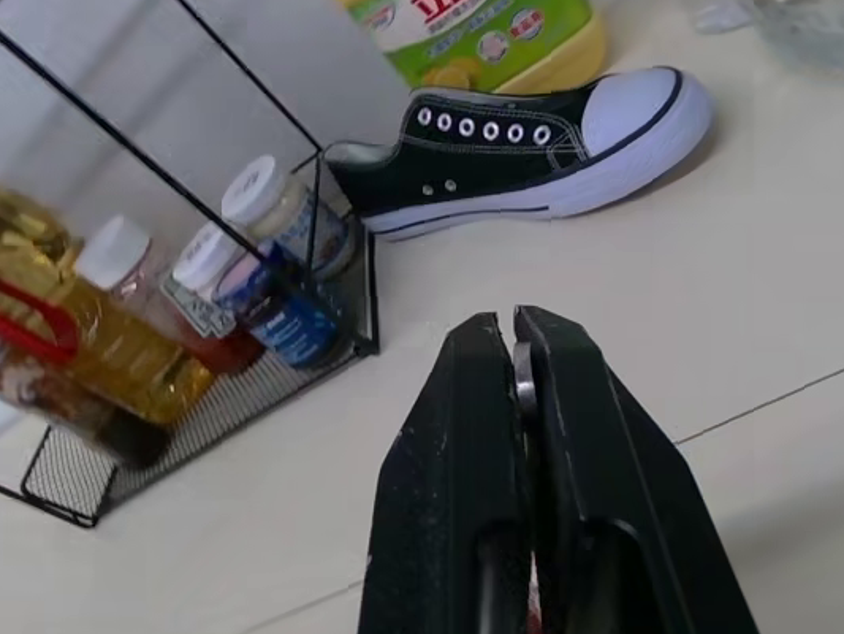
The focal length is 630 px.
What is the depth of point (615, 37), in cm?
48.7
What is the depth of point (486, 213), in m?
0.43
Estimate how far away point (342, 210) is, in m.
0.53
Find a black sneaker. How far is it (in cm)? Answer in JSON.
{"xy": [523, 145], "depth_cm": 37.1}
